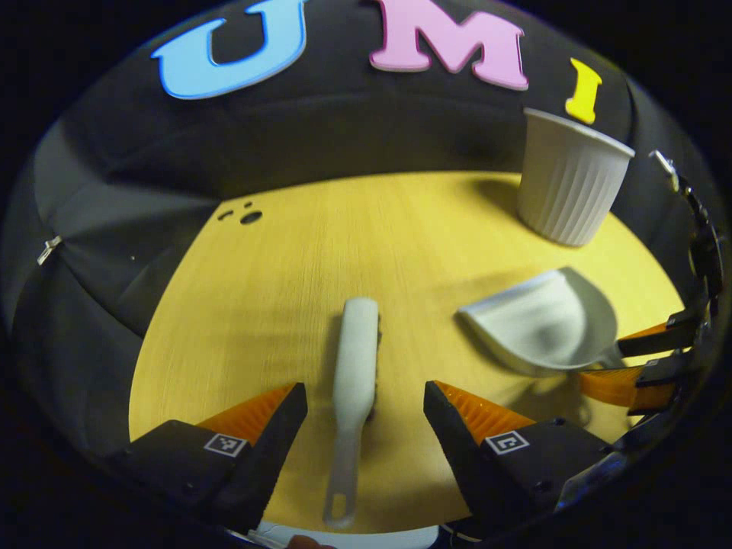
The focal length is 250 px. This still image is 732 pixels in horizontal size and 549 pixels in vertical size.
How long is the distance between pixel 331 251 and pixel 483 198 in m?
0.350

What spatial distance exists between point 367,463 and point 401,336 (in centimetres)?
15.8

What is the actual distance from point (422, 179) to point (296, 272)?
16.02 inches

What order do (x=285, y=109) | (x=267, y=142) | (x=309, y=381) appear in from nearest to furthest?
(x=309, y=381), (x=285, y=109), (x=267, y=142)

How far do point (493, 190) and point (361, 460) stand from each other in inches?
24.19

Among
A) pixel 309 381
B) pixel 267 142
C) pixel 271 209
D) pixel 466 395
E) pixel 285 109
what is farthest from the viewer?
pixel 271 209

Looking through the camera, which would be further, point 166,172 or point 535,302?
point 166,172

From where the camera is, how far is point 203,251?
1.400 feet

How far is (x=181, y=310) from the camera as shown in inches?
12.27

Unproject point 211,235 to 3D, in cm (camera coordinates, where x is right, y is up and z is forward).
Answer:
(-35.2, 10.4, 47.2)

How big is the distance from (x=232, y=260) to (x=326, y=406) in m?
0.326

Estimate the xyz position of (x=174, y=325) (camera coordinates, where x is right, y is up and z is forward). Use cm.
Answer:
(-29.9, -8.9, 29.0)

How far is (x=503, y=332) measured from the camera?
0.779 feet

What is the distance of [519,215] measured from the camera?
394 mm

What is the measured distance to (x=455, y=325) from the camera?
0.259 meters

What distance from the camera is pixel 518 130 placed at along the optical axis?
15.91 inches

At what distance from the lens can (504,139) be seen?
0.439 meters

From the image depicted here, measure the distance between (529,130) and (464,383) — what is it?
17.23 inches

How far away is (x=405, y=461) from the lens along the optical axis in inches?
6.18

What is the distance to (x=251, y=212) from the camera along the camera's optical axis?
0.520 meters

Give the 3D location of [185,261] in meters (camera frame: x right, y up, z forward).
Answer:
(-0.376, 0.032, 0.409)

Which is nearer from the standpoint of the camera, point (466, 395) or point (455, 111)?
point (466, 395)

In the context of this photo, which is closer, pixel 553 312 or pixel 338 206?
pixel 553 312
